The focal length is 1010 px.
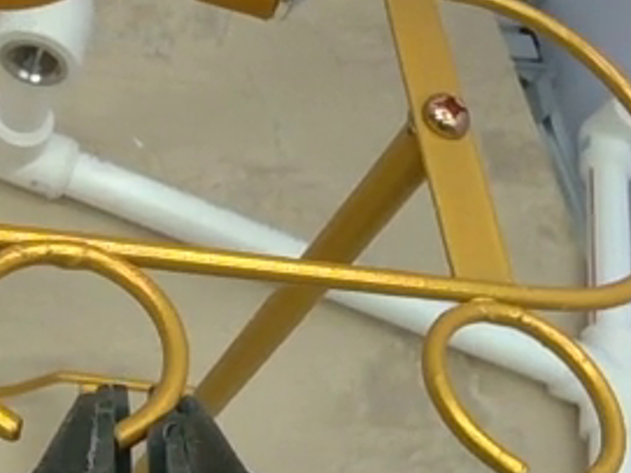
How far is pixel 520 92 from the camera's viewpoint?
0.725 meters

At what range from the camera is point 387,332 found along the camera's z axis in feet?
1.917

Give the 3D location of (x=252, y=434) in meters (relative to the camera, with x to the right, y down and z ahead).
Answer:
(-0.034, 0.101, 0.522)

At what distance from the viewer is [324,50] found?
66.4 centimetres

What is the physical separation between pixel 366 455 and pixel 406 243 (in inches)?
5.33

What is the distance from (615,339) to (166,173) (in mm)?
276

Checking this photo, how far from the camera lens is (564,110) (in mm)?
745

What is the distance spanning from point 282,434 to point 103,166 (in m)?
0.167

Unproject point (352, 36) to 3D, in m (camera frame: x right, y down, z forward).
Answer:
(0.022, -0.133, 0.679)

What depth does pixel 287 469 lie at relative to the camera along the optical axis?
0.521 meters

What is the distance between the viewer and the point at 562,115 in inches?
29.27

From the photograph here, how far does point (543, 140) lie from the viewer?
71.4cm

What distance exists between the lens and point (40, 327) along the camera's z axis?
494 mm

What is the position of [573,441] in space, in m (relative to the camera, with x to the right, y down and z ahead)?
(0.143, 0.116, 0.604)

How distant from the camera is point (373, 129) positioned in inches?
25.62
